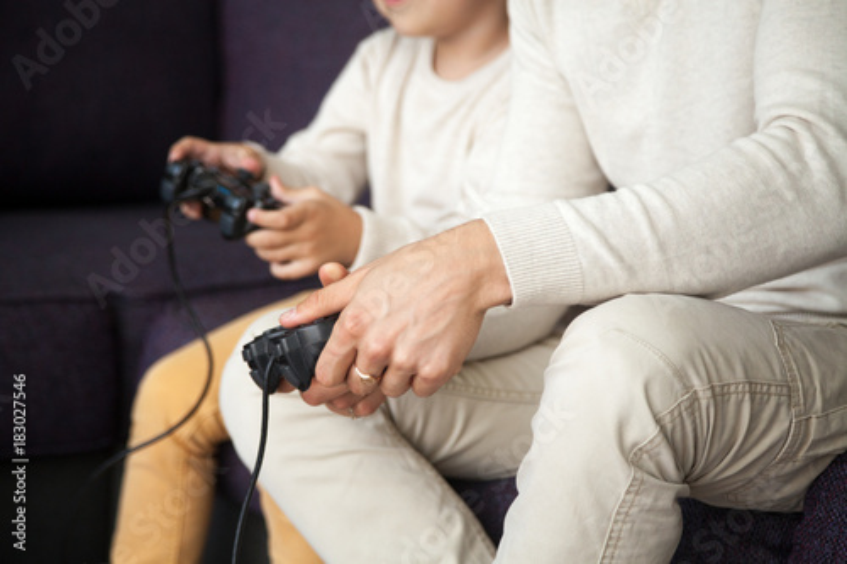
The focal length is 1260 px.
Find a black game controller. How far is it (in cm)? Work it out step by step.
Location: (217, 193)
Edge pixels: (165, 175), (278, 207)
Size in the image = sqrt((278 - 165)^2 + (207 - 175)^2) = 117 px
Physical size ≈ 12.3 cm
Depth = focal length * physical size / size in the image = 1260 * 12.3 / 117 = 132.5 cm
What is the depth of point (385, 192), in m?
1.491
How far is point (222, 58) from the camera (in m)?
1.940
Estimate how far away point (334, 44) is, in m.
1.756
